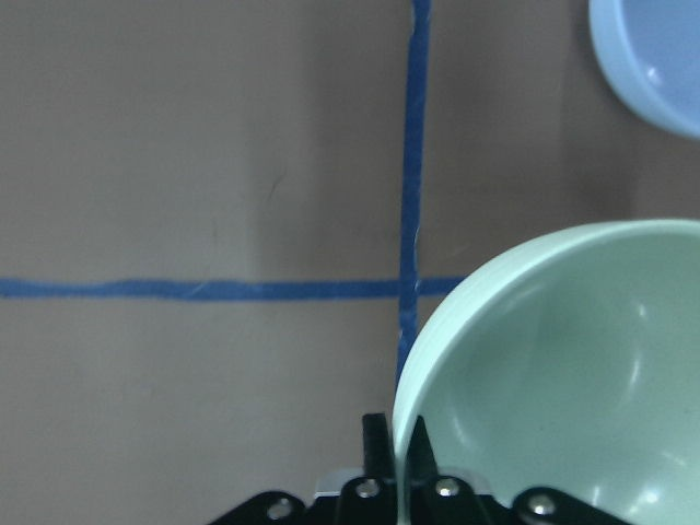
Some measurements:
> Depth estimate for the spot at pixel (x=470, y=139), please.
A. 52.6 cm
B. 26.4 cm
B.
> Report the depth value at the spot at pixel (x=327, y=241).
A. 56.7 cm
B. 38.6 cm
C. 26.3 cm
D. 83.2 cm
C.
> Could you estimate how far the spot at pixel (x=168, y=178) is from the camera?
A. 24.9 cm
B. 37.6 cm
A.
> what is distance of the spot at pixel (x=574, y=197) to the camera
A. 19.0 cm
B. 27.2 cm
B.
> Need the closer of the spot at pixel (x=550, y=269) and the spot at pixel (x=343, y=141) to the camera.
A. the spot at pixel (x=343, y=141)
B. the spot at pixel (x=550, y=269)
B.
